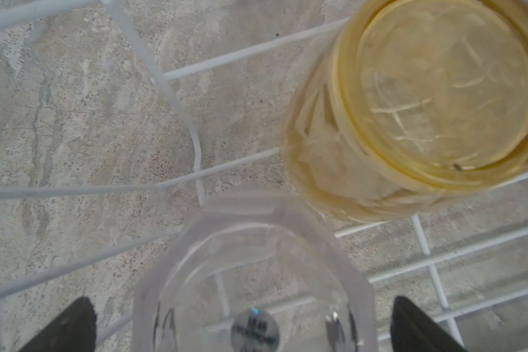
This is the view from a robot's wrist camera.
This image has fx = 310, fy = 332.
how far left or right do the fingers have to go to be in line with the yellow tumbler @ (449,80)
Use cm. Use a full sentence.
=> Relative to the jaws, the side-to-side position of the yellow tumbler @ (449,80) is 6.2 cm right.
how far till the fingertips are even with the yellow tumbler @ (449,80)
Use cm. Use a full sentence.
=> Moving straight along its axis, the tool tip reaches the level of the yellow tumbler @ (449,80) after 2.6 cm.
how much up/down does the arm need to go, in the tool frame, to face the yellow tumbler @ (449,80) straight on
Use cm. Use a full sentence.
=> In the gripper's frame, the yellow tumbler @ (449,80) sits relative to its pointing line, up or down, at 6.0 cm up.
